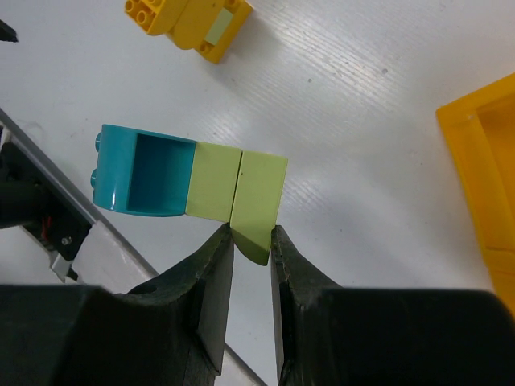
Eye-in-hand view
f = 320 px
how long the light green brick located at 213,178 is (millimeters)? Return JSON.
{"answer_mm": 31}
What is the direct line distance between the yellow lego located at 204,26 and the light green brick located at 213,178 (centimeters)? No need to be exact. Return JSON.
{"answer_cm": 19}
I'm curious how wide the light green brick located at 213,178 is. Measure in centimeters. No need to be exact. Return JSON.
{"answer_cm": 2}
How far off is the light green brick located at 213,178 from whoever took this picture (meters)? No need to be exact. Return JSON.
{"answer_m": 0.13}
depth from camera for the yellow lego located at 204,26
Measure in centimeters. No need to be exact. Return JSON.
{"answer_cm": 27}
